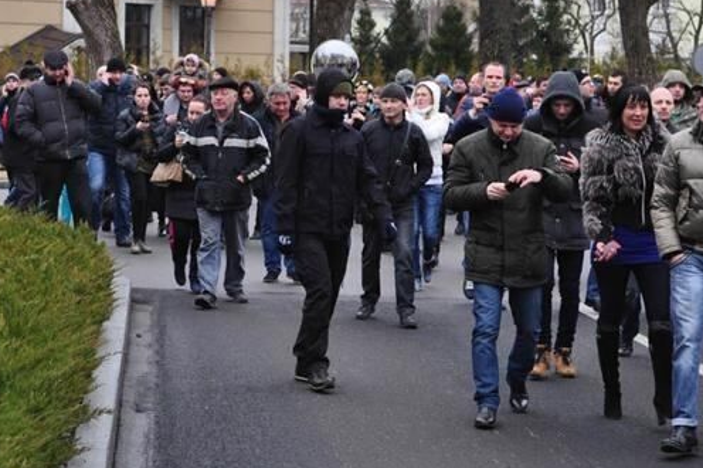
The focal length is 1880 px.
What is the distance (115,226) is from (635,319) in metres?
9.01

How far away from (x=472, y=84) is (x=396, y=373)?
10.8m

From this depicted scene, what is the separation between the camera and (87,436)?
8974 mm

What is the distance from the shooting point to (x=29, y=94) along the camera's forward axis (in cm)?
1778

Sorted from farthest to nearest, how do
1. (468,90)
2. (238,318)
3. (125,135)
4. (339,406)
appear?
(468,90) > (125,135) > (238,318) > (339,406)

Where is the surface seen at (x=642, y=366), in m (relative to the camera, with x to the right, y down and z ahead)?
(1.95, 0.89, 12.78)

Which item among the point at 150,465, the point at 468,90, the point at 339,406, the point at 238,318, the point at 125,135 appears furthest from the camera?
the point at 468,90

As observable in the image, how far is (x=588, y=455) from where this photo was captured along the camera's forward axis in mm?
9653

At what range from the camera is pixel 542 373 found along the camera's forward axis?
40.5ft

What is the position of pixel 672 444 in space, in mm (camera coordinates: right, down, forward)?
(1615, 1059, 9611)

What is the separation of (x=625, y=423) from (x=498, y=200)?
1.43m

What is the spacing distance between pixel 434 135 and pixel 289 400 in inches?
260

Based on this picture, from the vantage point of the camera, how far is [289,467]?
30.1ft

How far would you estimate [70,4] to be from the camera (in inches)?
1191

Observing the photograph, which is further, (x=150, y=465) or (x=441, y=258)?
(x=441, y=258)

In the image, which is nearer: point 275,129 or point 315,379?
point 315,379

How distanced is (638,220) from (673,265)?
729mm

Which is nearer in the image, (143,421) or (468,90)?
(143,421)

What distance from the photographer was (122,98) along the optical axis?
67.7 feet

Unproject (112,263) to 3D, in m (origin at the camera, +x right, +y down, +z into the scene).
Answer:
(-1.80, 0.22, 14.07)

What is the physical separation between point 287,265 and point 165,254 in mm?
2337

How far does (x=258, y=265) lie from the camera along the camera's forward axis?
19.5 m

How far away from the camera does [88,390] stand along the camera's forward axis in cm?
873
